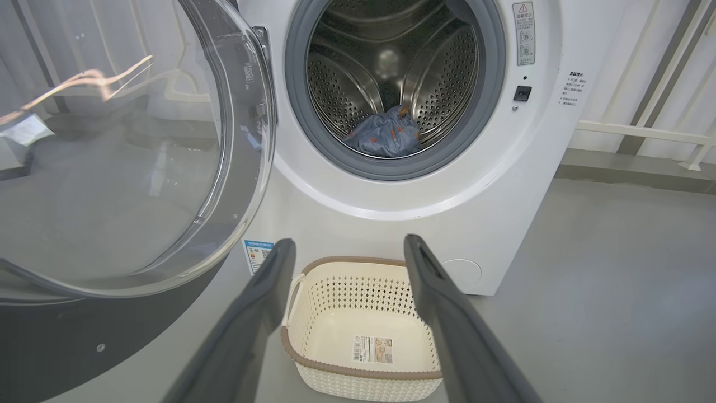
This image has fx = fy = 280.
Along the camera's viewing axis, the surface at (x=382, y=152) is 0.588 m out.
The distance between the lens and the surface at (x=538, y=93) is 0.385 m.
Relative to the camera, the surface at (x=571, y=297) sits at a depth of 0.619 m.
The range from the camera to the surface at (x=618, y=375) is 0.470 m.
